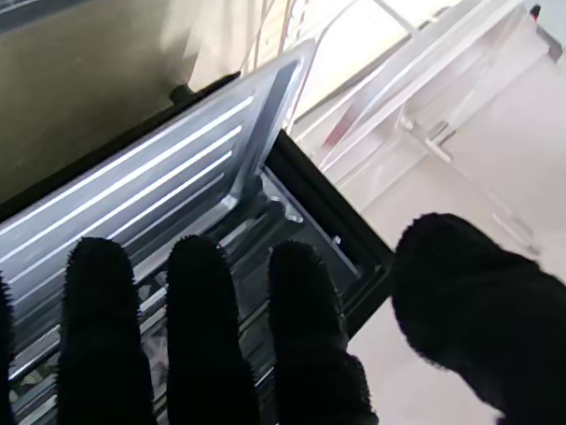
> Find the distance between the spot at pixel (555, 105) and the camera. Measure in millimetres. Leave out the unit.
931
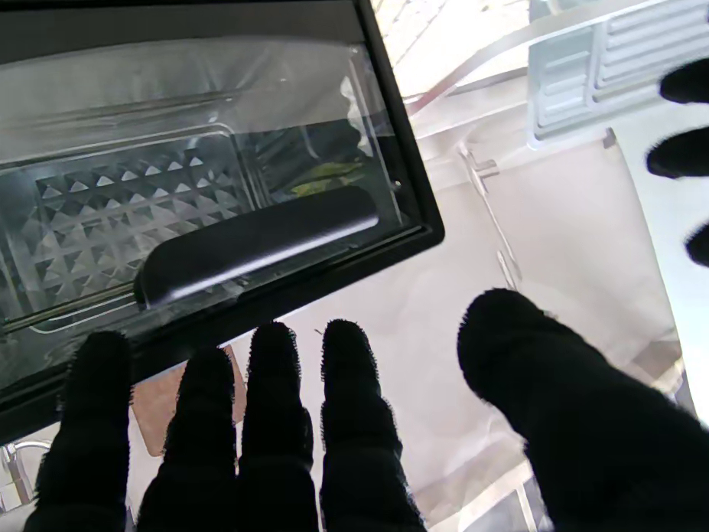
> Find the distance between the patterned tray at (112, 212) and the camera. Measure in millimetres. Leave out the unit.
182
